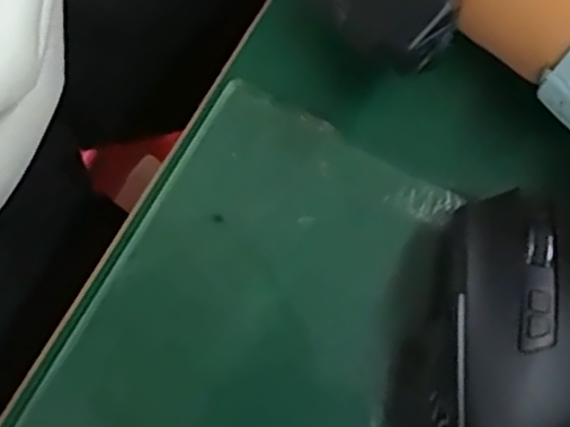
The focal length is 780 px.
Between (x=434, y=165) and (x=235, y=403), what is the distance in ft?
0.411

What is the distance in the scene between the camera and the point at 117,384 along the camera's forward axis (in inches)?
12.64

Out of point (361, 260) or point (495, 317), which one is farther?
point (361, 260)

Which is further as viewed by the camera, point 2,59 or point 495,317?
point 2,59

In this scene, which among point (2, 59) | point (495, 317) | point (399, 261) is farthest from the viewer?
point (2, 59)

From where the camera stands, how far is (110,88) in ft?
2.364

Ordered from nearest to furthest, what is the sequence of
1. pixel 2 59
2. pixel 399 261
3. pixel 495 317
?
pixel 495 317 < pixel 399 261 < pixel 2 59

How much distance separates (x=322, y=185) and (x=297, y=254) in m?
0.030

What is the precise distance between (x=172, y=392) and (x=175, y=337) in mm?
21

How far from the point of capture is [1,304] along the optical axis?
474 millimetres

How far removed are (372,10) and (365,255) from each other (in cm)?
9.9

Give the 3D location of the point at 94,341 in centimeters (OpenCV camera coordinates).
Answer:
(-7.7, 5.1, 32.5)

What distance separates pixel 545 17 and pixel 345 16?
76 mm

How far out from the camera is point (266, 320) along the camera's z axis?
1.056 feet

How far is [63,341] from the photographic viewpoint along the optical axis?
1.064 ft

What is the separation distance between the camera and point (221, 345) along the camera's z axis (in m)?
0.323

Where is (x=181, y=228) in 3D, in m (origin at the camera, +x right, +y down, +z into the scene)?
(-0.043, 0.005, 0.328)

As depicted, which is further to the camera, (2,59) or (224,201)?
(2,59)

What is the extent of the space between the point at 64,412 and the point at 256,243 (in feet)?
0.323

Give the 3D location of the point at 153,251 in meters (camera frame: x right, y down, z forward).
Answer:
(-0.054, 0.015, 0.329)

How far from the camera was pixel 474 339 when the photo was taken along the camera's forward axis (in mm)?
269

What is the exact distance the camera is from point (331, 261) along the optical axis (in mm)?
321

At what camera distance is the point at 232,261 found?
32.6 cm
